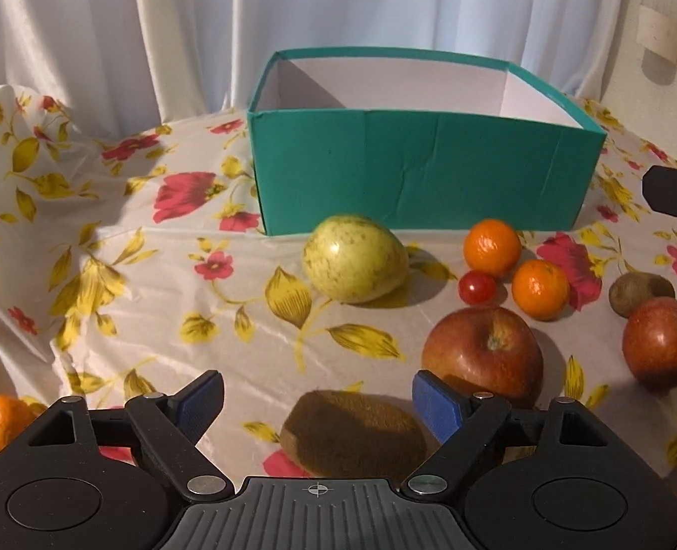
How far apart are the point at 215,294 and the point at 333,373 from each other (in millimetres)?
105

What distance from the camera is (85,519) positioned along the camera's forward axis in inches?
1.62

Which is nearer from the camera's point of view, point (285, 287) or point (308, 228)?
point (285, 287)

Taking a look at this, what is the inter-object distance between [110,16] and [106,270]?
0.390m

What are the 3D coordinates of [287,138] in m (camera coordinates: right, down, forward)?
(-0.033, -0.092, 0.239)

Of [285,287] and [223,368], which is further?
[285,287]

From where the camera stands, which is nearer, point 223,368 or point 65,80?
point 223,368

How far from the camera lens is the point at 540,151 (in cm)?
24.8

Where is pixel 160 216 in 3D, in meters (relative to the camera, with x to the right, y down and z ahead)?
(-0.171, -0.057, 0.330)

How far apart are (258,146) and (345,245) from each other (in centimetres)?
9.6

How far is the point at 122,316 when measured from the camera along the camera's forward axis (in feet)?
0.808

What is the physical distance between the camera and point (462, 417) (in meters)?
0.094

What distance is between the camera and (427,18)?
1.534ft

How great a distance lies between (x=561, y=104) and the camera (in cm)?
30.0

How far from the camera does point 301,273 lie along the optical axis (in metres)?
0.277

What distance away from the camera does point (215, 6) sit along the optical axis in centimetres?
38.5

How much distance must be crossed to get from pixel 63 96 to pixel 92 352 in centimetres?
40.9
